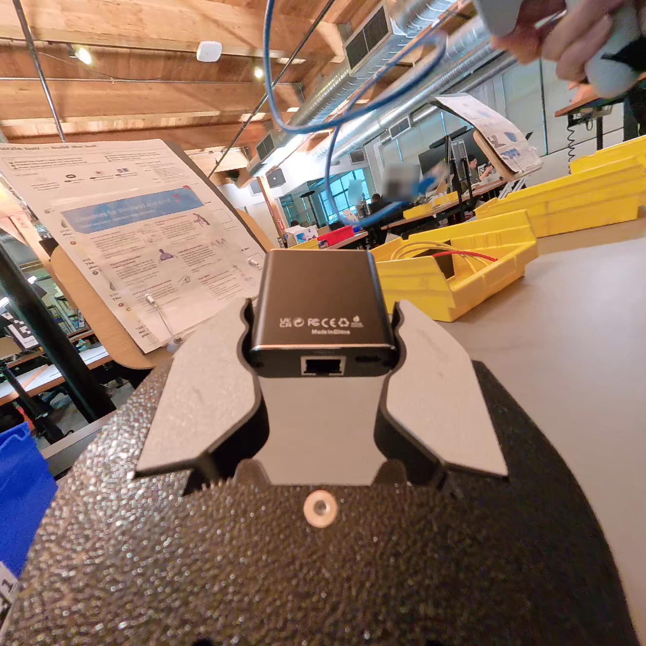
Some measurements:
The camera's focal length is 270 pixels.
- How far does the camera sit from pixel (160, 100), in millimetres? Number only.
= 3659
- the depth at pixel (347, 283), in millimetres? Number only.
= 113
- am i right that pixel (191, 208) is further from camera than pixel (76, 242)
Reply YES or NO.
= YES
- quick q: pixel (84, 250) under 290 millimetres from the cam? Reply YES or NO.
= NO
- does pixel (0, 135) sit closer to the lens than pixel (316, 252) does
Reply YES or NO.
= NO
